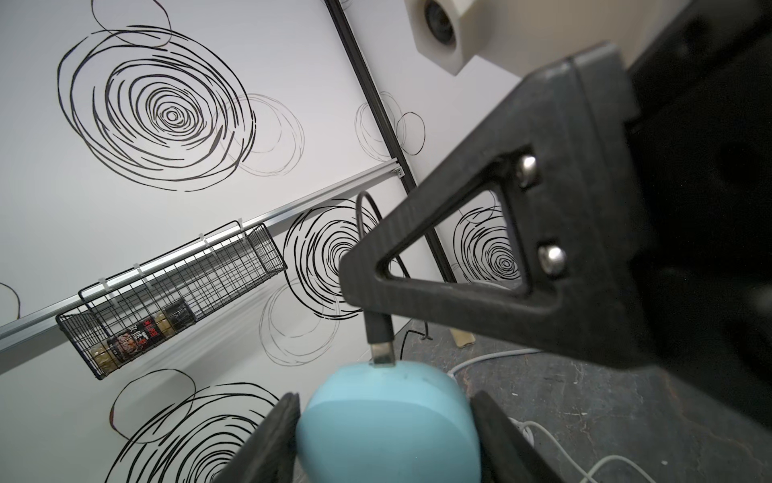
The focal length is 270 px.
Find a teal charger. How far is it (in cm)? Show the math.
Position in the image: (387, 423)
Opposite edges: (298, 422), (473, 422)
Size in pixels = 473 − 298 = 175 px
Physical size ≈ 5.1 cm
Depth = focal length × physical size ÷ size in pixels = 270 × 5.1 ÷ 175 = 7.9 cm
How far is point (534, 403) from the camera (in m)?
0.378
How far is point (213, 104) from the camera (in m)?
0.610
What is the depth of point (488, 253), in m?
0.801
